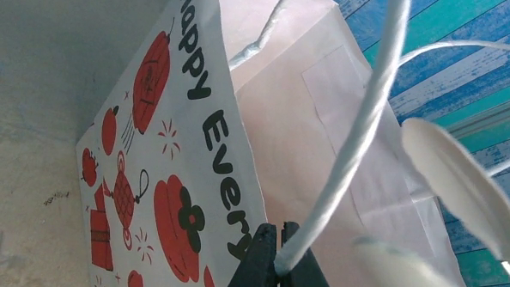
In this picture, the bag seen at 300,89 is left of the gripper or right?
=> right
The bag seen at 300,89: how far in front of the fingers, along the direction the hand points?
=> 0.178 metres
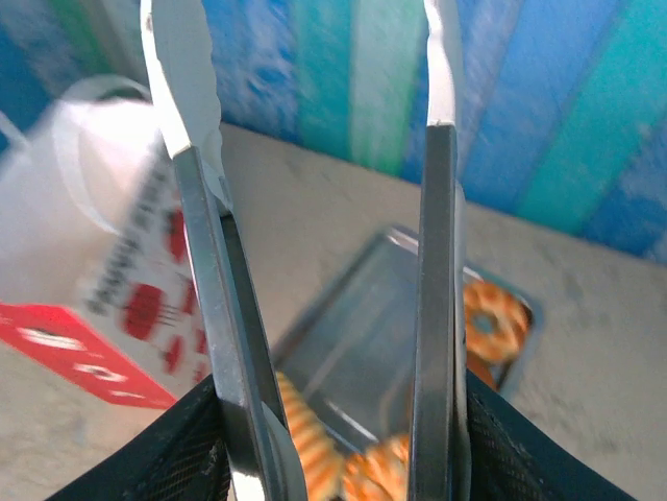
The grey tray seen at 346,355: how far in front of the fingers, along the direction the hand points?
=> 0.319 metres
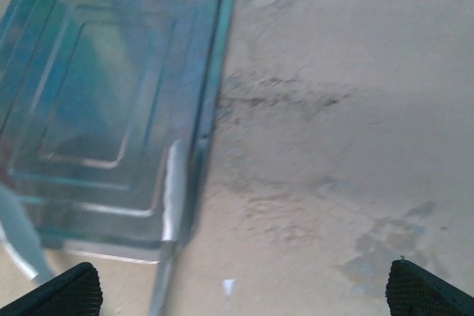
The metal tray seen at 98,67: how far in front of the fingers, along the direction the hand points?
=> 0.297 metres
